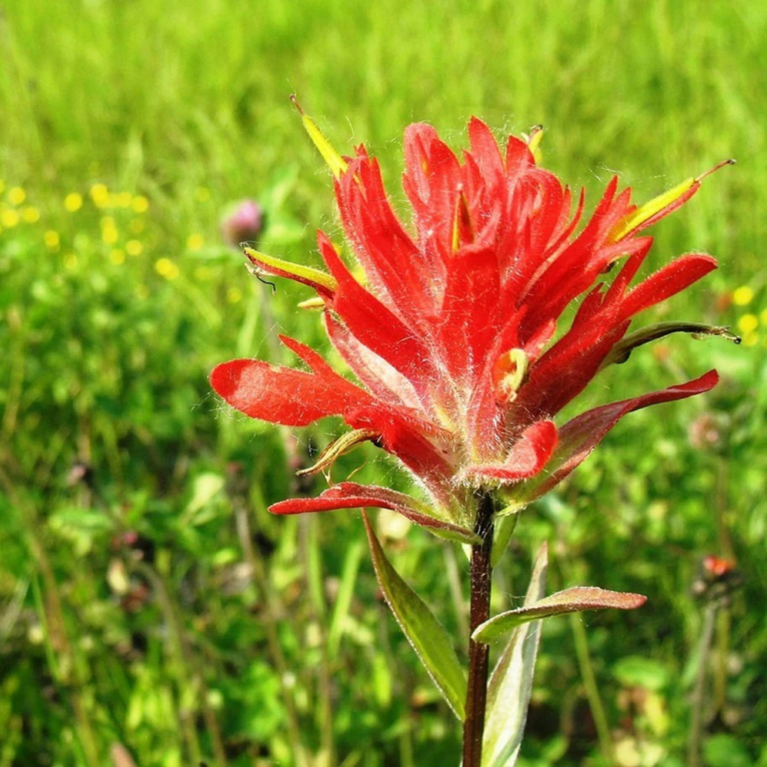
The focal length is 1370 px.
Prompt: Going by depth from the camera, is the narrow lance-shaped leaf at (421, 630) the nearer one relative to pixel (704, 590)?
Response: yes

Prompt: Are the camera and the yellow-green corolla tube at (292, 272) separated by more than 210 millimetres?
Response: no

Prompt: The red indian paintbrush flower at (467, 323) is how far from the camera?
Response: 153 millimetres

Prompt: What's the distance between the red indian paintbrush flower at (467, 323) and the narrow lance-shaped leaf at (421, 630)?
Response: 40 millimetres

